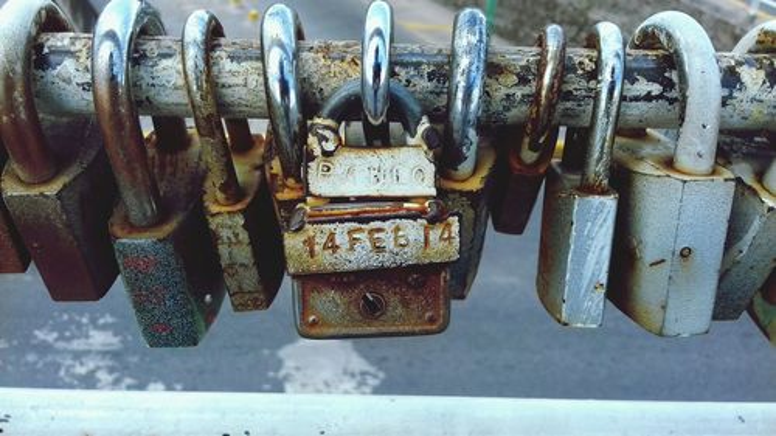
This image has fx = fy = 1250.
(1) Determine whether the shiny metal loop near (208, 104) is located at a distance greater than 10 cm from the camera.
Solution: yes
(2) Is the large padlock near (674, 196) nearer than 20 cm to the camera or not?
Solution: no
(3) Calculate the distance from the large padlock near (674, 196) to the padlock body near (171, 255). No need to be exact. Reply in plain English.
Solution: The estimated distance from the padlock body near (171, 255) to the large padlock near (674, 196) is 13 cm.
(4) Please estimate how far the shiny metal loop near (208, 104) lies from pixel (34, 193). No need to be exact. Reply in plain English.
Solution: The Euclidean distance from the shiny metal loop near (208, 104) to pixel (34, 193) measures 6 cm.
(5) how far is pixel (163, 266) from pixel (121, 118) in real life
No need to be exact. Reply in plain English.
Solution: Measured in 3D, the distance from pixel (121, 118) to pixel (163, 266) is 4 cm.
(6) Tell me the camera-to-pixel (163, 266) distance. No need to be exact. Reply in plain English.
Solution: Pixel (163, 266) appears at a camera distance of 34 cm.
